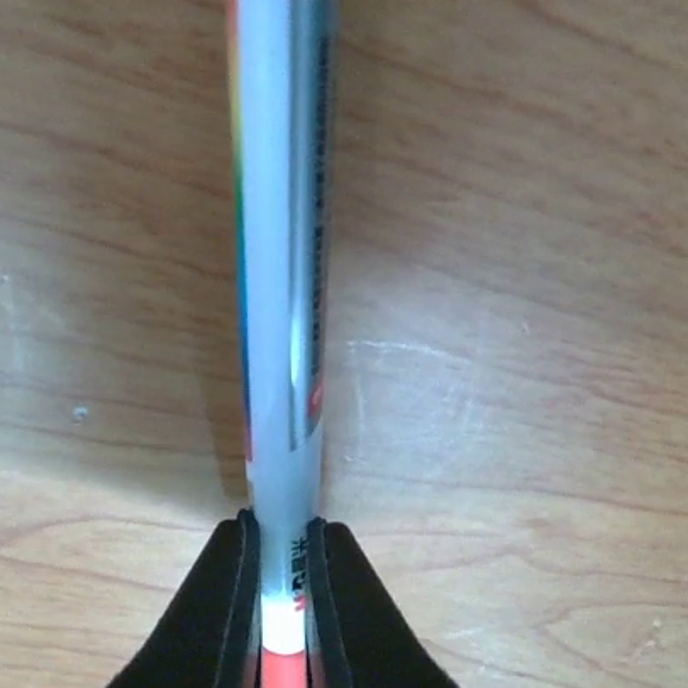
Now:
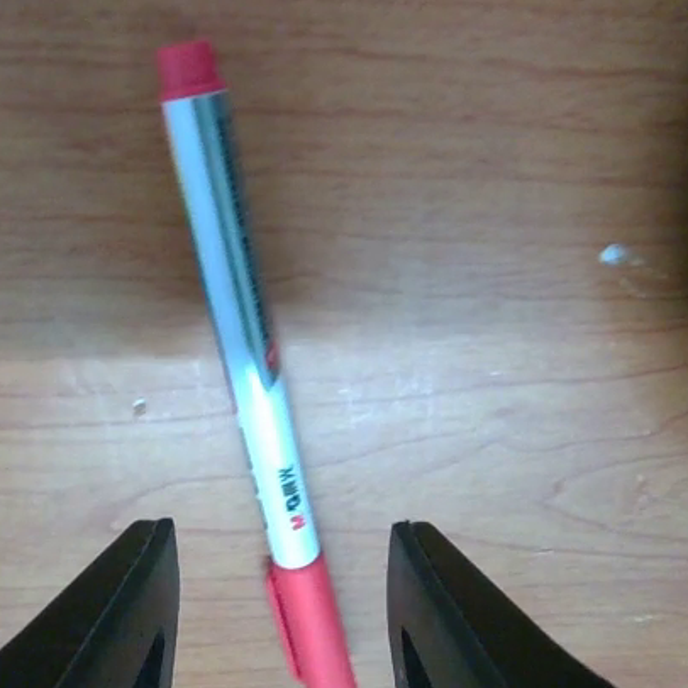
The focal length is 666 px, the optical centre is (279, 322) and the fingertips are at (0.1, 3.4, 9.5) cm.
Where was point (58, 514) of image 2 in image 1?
out of view
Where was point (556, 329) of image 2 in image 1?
[638, 444]
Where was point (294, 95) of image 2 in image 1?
[428, 47]
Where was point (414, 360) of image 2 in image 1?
[456, 441]
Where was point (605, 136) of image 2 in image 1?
out of view
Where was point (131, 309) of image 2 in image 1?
[98, 286]
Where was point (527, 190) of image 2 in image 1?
[679, 269]
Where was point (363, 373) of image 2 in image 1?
[388, 443]
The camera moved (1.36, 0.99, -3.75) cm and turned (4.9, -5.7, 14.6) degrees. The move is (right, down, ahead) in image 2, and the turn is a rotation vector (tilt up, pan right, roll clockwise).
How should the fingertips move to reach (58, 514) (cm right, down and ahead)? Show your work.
In image 1: out of view, so can't triangulate
Depth by eye ≈ 13.7 cm
Right of the camera = (x - centre x) · depth / focal length = (58 - 279) · 13.7 / 666 = -4.5 cm
Down from the camera = (y - centre y) · depth / focal length = (514 - 322) · 13.7 / 666 = 3.9 cm
Offset = (right, down, depth) - fingertips = (-4.5, 3.9, 13.7) - (0.1, 3.4, 9.5) = (-4.6, 0.5, 4.2) cm
Between the fingers? no
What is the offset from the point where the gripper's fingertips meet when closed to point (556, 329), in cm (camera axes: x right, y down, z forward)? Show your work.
In image 1: (638, 444)
Lens distortion: small
Without the rotation = (638, 444) rotated by (-4.9, 5.7, -14.6) degrees = (763, 402)
Parallax in x = 763 - 556 = 207 px
Pixels from centre = 763 - 279 = 484 px
Depth = (focal length · move right - pixels from centre · move ahead) / parallax = (666 · 1.36 - 484 · (-3.75)) / 207 = (905.76 - (-1815)) / 207 = 2720.76 / 207 = 13.1 cm
Right of the camera = (x - centre x) · depth / focal length = (556 - 279) · 13.1 / 666 = 5.4 cm
Down from the camera = (y - centre y) · depth / focal length = (329 - 322) · 13.1 / 666 = 0.1 cm
Offset = (right, down, depth) - fingertips = (5.4, 0.1, 13.1) - (0.1, 3.4, 9.5) = (5.3, -3.3, 3.6) cm
Between the fingers? no
